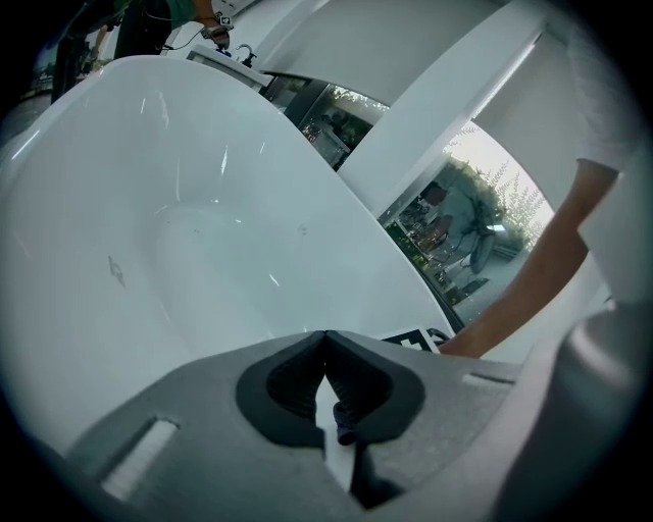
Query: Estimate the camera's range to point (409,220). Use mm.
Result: Around 1446 mm
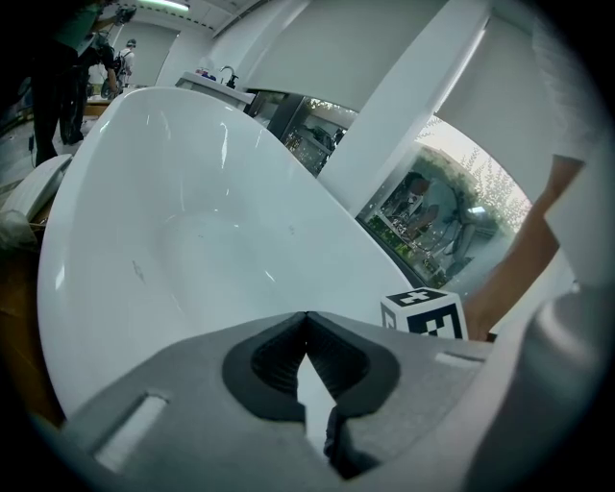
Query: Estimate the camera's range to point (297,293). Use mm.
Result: Around 571 mm
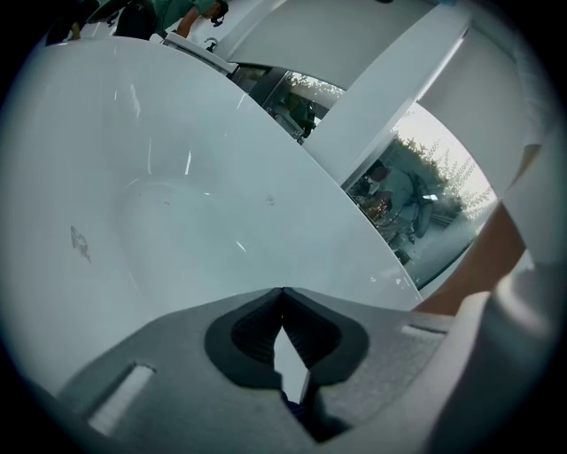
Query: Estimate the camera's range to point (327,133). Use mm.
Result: Around 450 mm
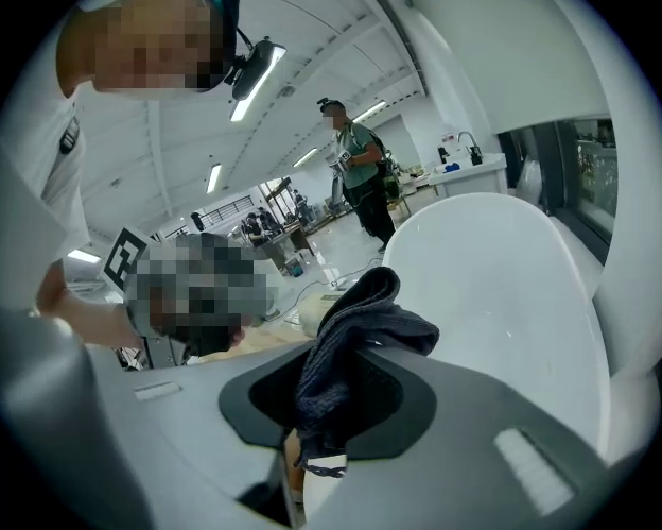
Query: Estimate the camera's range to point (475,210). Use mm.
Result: Around 617 mm
